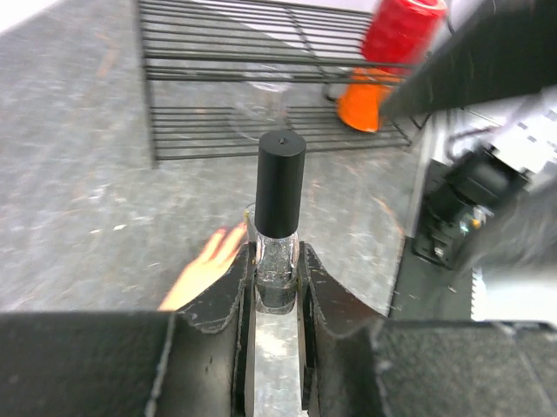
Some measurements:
What would the black cylindrical cap measure tip to tip, in centimeters? Digits only.
3.6
How far from the camera would you say the black cylindrical cap is, in centimeters? Digits only.
10.3
2.9 cm: is the black cylindrical cap wider than that?
No.
